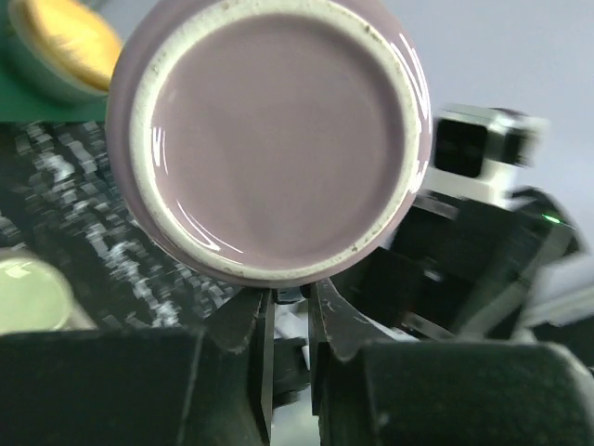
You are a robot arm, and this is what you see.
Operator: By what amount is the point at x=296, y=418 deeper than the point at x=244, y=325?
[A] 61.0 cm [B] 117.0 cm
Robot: A
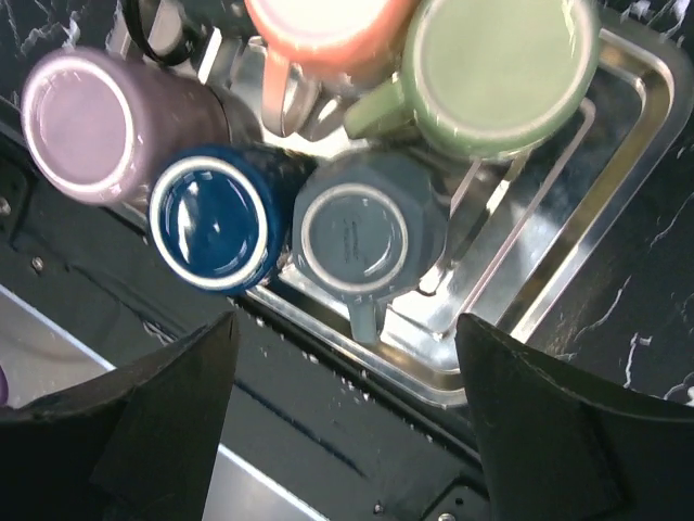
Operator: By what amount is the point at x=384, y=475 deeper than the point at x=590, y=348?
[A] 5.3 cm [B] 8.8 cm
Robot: A
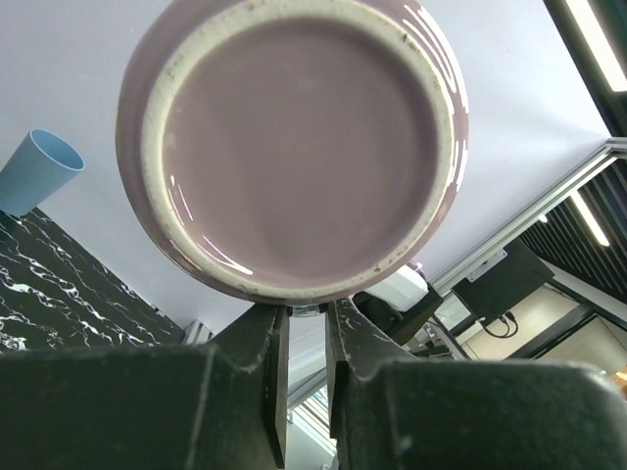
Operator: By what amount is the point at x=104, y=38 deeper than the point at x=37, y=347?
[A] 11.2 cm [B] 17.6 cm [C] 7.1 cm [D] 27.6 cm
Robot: B
